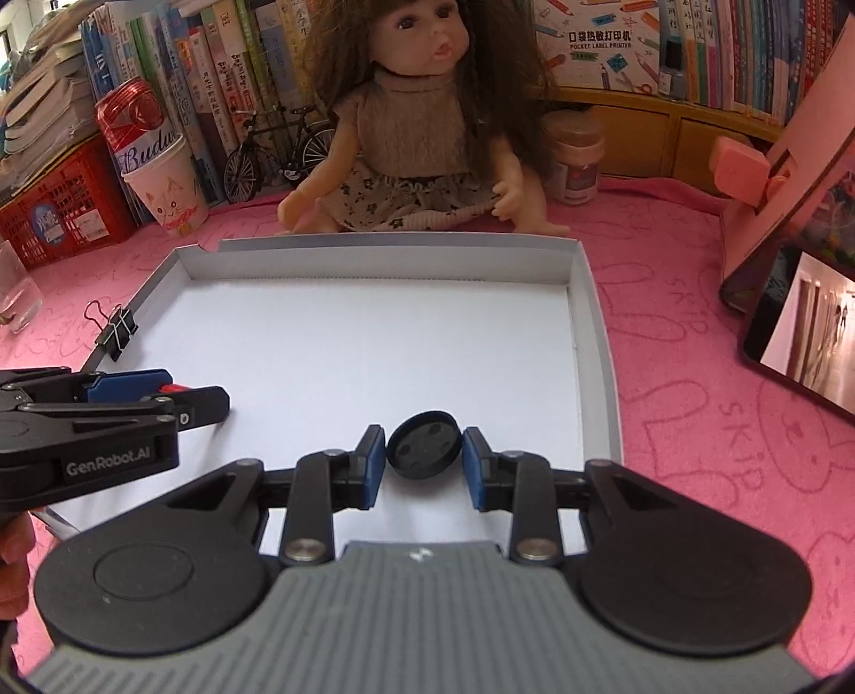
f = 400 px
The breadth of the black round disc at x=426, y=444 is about 32 millimetres.
